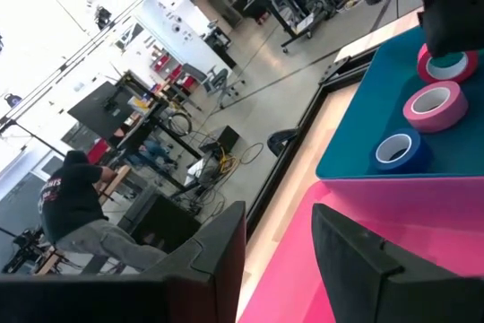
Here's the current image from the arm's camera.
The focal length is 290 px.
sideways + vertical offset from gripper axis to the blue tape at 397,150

right: 15.8 centimeters, down: 4.4 centimeters

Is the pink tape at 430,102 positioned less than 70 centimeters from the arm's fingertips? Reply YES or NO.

YES

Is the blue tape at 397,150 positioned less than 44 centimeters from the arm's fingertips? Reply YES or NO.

YES

